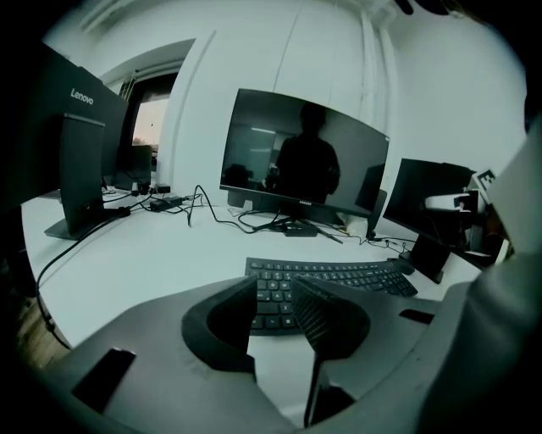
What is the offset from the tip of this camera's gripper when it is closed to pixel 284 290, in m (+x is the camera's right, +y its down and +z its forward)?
(0.011, 0.063, 0.072)

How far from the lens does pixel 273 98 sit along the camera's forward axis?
0.34m

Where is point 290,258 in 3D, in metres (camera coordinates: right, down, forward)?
(0.044, 0.107, 0.302)

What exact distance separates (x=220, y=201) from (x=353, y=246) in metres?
0.63

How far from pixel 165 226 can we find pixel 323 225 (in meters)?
0.61

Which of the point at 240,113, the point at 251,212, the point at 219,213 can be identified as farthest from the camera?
the point at 251,212

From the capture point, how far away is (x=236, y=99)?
0.33 metres

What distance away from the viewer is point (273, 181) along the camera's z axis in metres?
0.42

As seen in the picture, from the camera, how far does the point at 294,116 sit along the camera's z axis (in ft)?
1.18

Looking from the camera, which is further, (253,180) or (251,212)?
(251,212)

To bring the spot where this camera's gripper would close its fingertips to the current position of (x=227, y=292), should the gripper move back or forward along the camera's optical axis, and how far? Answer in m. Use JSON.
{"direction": "back", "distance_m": 0.045}

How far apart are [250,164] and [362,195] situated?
44.2 centimetres

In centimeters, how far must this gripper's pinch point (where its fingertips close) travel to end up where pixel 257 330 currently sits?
8.6

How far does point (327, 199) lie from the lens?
0.45 m

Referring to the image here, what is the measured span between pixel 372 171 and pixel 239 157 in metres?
0.50

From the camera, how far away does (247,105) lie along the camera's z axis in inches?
13.49

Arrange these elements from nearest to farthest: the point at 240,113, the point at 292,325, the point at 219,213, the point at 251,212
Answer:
1. the point at 292,325
2. the point at 240,113
3. the point at 219,213
4. the point at 251,212

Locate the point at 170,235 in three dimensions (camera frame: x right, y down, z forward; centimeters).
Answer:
(-26.0, 5.0, 27.3)

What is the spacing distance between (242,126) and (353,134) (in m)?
0.39

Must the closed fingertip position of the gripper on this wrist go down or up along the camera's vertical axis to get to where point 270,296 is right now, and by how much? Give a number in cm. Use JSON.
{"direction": "down", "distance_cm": 6.5}

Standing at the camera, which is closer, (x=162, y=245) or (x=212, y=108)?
(x=162, y=245)

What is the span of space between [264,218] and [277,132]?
31.9 cm

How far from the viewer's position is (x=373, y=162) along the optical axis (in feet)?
1.33

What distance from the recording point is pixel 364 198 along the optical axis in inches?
17.62

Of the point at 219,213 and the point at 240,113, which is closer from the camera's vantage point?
the point at 240,113

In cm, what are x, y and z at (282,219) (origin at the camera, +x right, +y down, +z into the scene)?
(3.7, 1.4, 49.0)

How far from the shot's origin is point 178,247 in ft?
0.80
